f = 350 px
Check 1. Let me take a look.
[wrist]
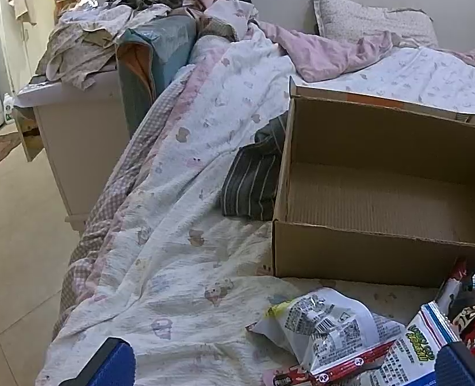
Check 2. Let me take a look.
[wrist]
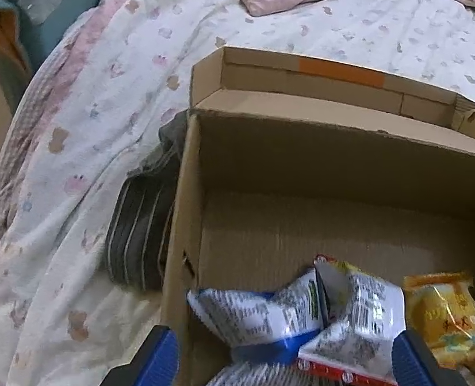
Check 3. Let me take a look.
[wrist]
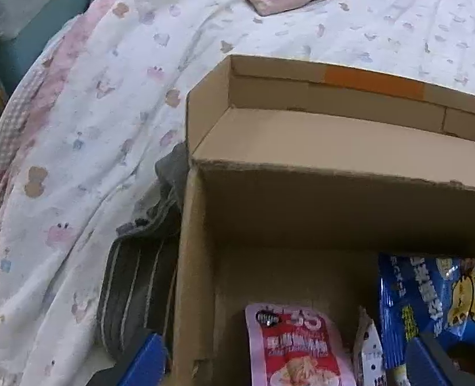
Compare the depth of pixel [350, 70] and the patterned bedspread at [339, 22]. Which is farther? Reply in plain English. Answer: The patterned bedspread at [339, 22] is more distant.
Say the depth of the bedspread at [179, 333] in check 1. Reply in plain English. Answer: The depth is 301 mm.
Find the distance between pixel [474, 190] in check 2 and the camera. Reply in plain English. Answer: The depth is 259 mm.
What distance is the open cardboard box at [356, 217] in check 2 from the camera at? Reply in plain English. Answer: I'd estimate 306 mm.
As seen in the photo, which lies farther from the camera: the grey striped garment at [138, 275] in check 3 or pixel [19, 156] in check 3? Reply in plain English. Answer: It would be pixel [19, 156] in check 3.
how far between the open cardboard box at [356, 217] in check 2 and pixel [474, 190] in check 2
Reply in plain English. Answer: 112 mm
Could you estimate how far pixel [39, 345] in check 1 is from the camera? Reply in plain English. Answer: Pixel [39, 345] in check 1 sits about 858 mm away.
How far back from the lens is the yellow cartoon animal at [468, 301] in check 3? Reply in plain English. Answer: 187 mm or so.
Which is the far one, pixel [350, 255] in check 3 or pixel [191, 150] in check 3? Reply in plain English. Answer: It would be pixel [350, 255] in check 3.
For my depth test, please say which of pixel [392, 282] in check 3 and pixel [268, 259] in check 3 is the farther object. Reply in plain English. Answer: Farther: pixel [268, 259] in check 3
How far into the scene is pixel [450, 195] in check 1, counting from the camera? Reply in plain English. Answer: It's about 421 mm away.
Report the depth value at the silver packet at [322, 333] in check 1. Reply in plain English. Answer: Maybe 233 mm.
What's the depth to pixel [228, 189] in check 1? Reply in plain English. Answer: Somewhere near 443 mm.
